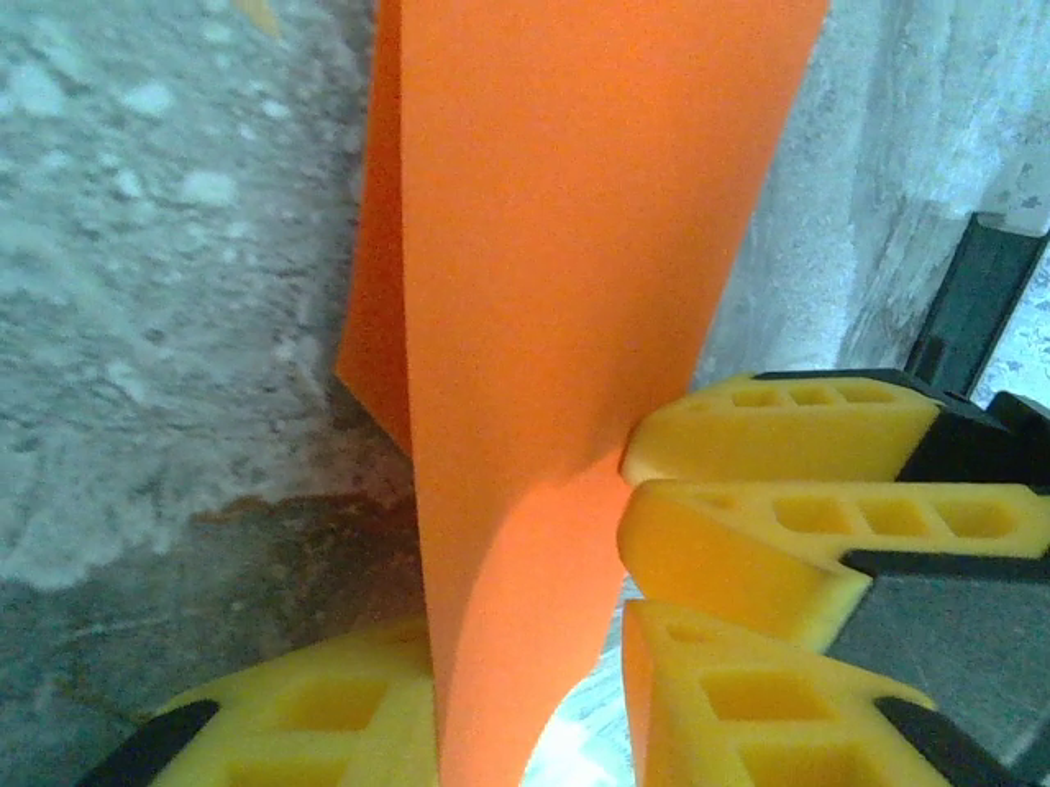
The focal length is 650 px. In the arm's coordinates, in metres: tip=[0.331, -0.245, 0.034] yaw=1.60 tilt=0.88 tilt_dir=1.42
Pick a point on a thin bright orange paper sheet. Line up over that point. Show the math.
Thin bright orange paper sheet: pixel (570, 154)
Going straight down, the gripper lands at: (482, 593)
Error right in the picture ≈ 0.024 m
Error up in the picture ≈ 0.061 m
Picture right, in the arm's axes = (cos(yaw), sin(yaw)) = (cos(1.60), sin(1.60)) = (-0.029, 1.000)
Picture up, in the arm's axes = (-sin(yaw), cos(yaw)) = (-1.000, -0.029)
Move = error right × picture right + error up × picture up = 0.024 × (-0.029, 1.000) + 0.061 × (-1.000, -0.029) = (-0.062, 0.022) m
Goal = tip + move = (0.331, -0.245) + (-0.062, 0.022) = (0.269, -0.223) m
Distance to move = √((-0.062)² + 0.022²) = 0.066 m
Lined up to begin with (within 0.02 m)? 0.066 ≥ 0.02, so no
